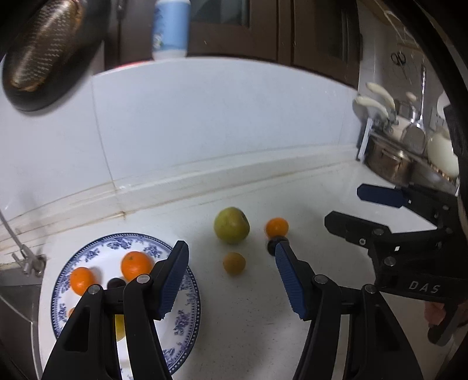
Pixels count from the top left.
Thinking about their actual sizes, which is smaller, the larger yellow-green fruit at pixel (231, 226) or the brownish-yellow round fruit at pixel (233, 262)?
Options: the brownish-yellow round fruit | the larger yellow-green fruit
-> the brownish-yellow round fruit
to bring the larger yellow-green fruit at pixel (231, 226) to the blue-patterned plate at pixel (177, 330), closer to camera or farther from camera?
Options: farther | closer
-> closer
If someone slid the brownish-yellow round fruit at pixel (233, 262) over to the blue-patterned plate at pixel (177, 330), would it travel up or down in the frame?
Options: down | up
-> down
The larger yellow-green fruit at pixel (231, 226) remains still. In the picture, must the blue-patterned plate at pixel (177, 330) travel down or up to get to it?
Options: up | down
-> up
